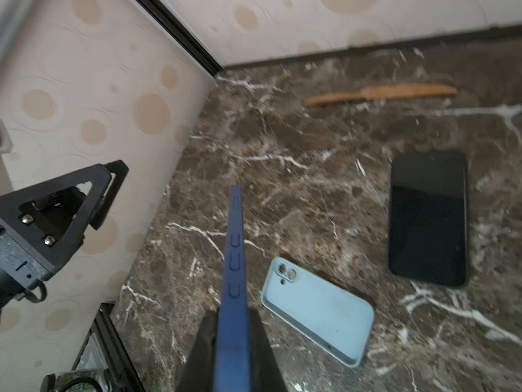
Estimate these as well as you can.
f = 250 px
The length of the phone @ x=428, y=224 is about 0.146 m.
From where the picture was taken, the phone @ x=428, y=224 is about 0.286 m away.
